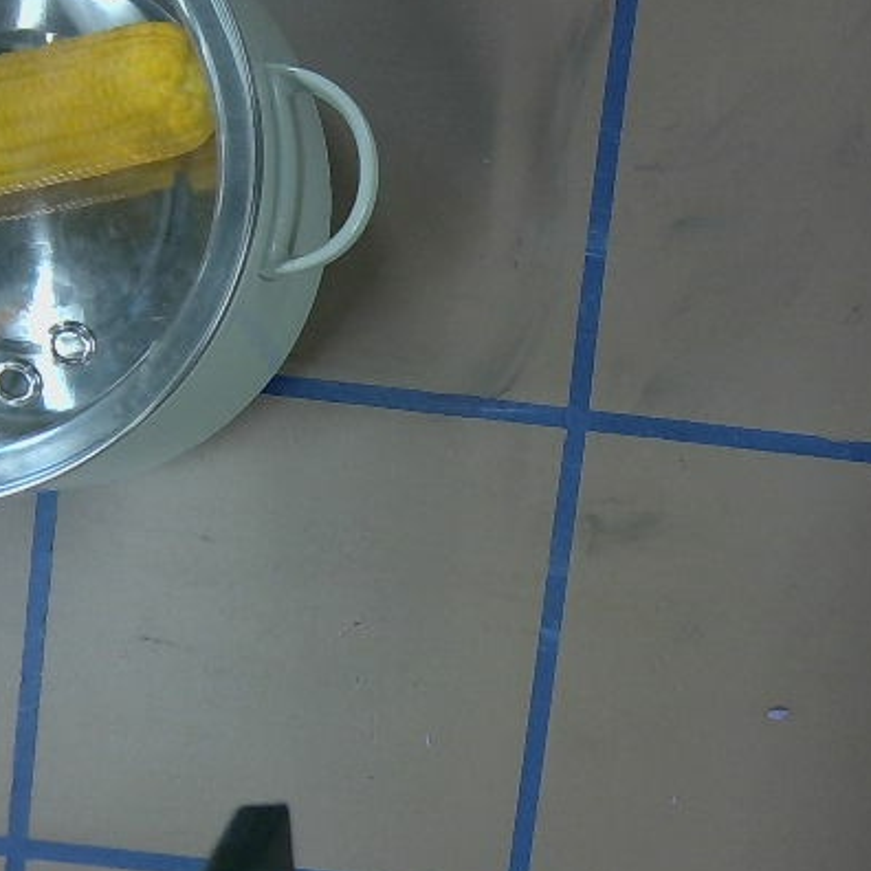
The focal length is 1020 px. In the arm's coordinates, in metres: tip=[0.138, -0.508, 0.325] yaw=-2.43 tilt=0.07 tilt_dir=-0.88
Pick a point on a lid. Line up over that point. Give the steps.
Lid: at (3, 333)
Going straight down, the gripper lands at: (547, 553)
Error right in the image ≈ -0.211 m
Error up in the image ≈ 0.101 m
Image right, in the arm's axes = (cos(yaw), sin(yaw)) = (cos(-2.43), sin(-2.43)) = (-0.757, -0.653)
Image up, in the arm's axes = (-sin(yaw), cos(yaw)) = (0.653, -0.757)
Move = error right × image right + error up × image up = -0.211 × (-0.757, -0.653) + 0.101 × (0.653, -0.757) = (0.226, 0.061) m
Target = tip + move = (0.138, -0.508) + (0.226, 0.061) = (0.364, -0.447) m
Distance to move = √(0.226² + 0.061²) = 0.234 m
Lined up before moving (within 0.02 m)? 0.234 ≥ 0.02, so no
